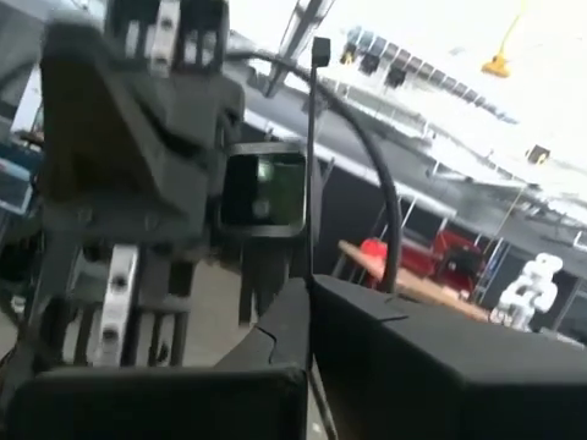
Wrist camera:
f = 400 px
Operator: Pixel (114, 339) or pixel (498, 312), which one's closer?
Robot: pixel (114, 339)
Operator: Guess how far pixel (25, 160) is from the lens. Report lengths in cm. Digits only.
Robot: 197.7
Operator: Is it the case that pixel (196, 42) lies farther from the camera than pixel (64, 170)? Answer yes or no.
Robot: yes
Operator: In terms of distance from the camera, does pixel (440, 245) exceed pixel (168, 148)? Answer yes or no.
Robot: yes
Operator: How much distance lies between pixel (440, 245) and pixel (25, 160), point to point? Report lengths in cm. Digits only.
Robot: 387.9
